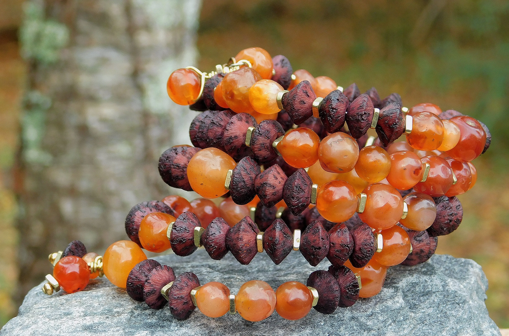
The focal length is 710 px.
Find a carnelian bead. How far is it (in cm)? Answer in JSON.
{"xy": [209, 172], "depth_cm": 14.9}
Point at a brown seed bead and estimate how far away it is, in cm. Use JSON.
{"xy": [314, 243], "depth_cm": 14.4}
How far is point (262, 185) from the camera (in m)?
0.145
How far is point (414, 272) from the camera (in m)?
0.164
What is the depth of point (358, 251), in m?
0.146
